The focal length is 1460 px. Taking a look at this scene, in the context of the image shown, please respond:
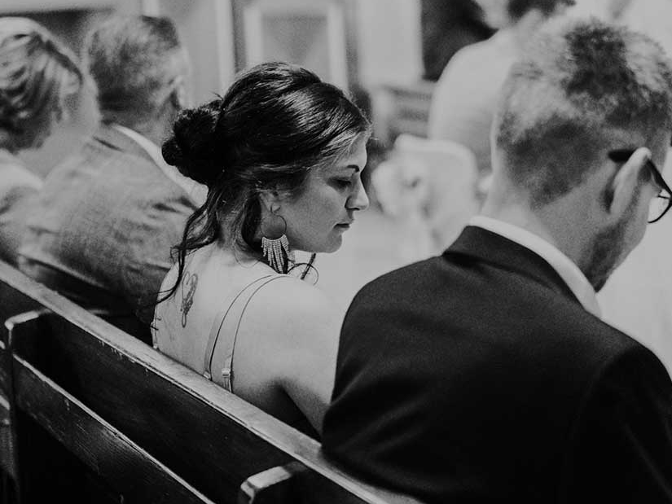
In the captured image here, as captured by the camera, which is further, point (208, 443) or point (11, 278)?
point (11, 278)

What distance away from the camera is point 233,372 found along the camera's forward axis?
2.23 meters

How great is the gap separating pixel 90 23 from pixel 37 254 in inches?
335

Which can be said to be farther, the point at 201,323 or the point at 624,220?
the point at 201,323

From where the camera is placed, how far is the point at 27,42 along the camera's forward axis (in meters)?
3.61

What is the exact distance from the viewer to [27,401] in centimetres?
288

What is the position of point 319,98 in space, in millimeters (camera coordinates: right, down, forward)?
(-25, -241, 2276)

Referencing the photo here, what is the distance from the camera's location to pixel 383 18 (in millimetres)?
10369

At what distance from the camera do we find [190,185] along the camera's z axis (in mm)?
3124

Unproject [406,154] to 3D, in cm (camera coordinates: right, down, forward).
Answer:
(25, -35, 517)

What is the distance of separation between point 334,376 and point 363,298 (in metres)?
0.25

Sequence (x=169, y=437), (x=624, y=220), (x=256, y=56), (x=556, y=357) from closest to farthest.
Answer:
(x=556, y=357), (x=624, y=220), (x=169, y=437), (x=256, y=56)

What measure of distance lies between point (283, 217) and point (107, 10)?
939 cm

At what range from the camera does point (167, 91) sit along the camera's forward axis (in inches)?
124

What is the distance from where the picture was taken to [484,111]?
5.08 meters

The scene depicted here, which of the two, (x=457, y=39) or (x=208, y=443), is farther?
(x=457, y=39)

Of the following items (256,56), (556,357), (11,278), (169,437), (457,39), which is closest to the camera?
(556,357)

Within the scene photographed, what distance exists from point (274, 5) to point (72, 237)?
7.97m

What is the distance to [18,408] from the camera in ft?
9.64

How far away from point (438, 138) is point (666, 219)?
131 centimetres

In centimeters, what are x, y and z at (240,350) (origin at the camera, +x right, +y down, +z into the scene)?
(-14, 15, 221)

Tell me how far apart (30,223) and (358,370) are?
5.48 feet

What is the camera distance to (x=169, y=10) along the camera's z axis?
12.3 m
